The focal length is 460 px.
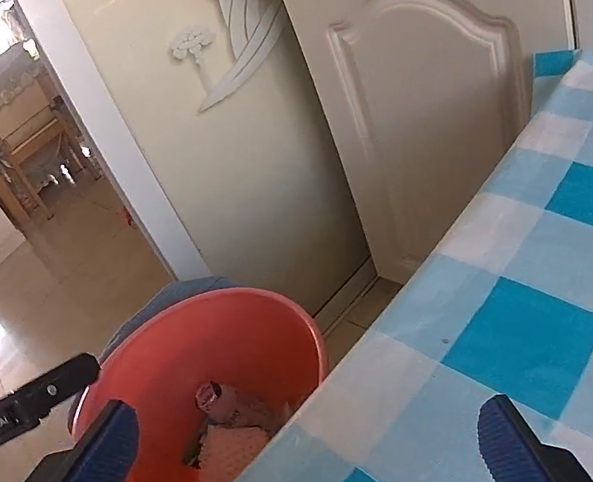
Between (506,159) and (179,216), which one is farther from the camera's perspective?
(179,216)

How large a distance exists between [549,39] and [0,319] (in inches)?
82.42

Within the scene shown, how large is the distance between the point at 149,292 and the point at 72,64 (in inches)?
39.60

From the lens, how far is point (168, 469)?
0.413 meters

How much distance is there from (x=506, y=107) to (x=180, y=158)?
1.507 feet

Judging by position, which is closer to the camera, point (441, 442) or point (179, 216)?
point (441, 442)

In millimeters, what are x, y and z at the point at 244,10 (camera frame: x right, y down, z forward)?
(-84, -367, 662)

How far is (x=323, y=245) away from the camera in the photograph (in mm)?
927

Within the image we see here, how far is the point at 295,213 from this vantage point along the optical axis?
33.64 inches

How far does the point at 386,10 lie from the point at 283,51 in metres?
0.261

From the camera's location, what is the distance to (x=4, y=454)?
1.042 meters

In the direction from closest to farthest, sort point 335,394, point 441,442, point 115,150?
point 441,442, point 335,394, point 115,150

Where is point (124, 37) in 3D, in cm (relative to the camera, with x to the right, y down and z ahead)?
(-23.9, -28.5, 56.3)

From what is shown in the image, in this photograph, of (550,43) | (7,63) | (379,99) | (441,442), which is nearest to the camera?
(441,442)

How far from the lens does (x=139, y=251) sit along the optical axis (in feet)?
5.329

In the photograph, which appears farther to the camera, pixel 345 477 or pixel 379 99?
pixel 379 99

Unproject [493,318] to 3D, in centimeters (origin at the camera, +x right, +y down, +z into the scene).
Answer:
(8.7, 3.3, 18.9)

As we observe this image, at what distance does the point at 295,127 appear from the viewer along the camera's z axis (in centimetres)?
80.1

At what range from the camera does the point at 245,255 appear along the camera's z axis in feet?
2.638

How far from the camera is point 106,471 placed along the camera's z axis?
0.088 m

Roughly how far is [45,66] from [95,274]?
128.7 cm

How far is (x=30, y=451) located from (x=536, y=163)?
133.1 cm

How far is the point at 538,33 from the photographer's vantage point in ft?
1.295
